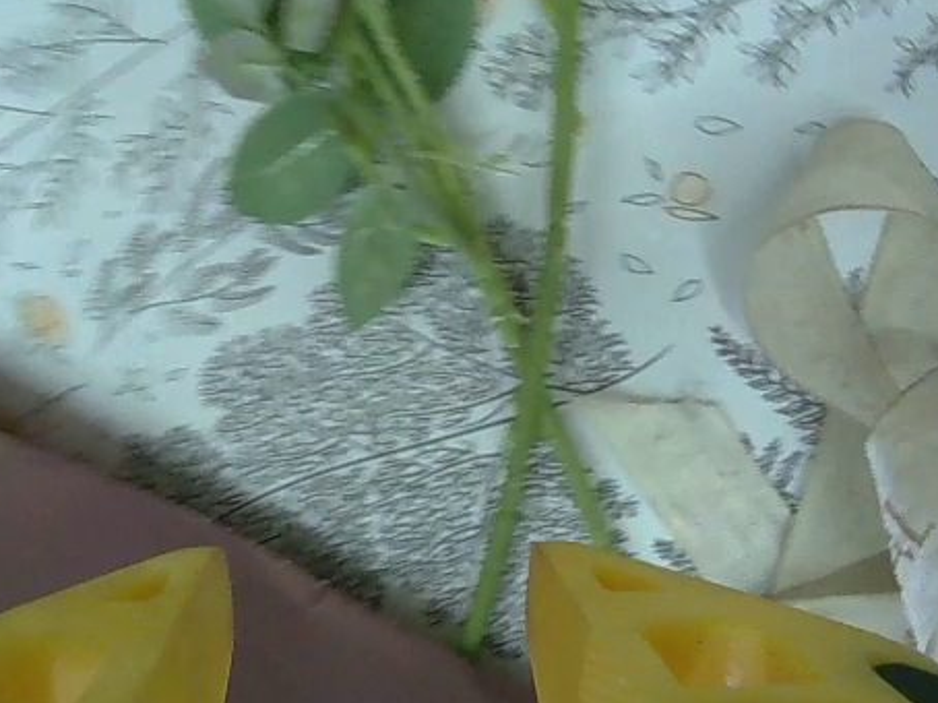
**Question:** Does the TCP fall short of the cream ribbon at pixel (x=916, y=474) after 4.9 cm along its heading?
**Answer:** No

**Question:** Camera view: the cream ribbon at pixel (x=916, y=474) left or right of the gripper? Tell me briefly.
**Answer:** To grasp the cream ribbon at pixel (x=916, y=474), the jaws have to slide right.

